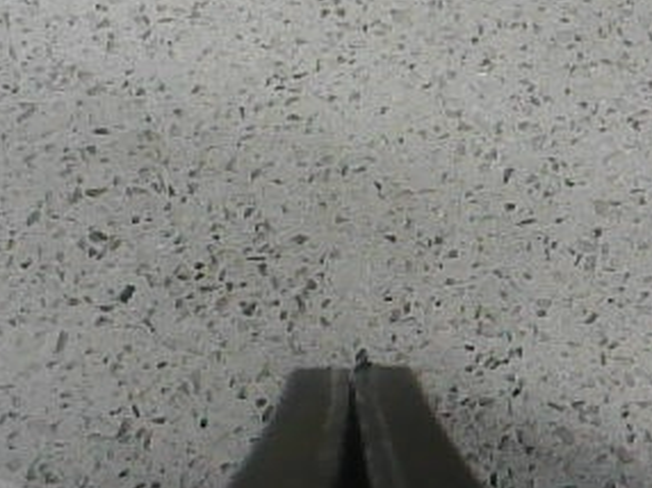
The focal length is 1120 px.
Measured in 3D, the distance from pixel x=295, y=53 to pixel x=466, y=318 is 3 inches.
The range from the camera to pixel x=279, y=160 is 9 inches.
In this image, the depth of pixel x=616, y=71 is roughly 10 inches.
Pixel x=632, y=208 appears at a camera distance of 9 inches.
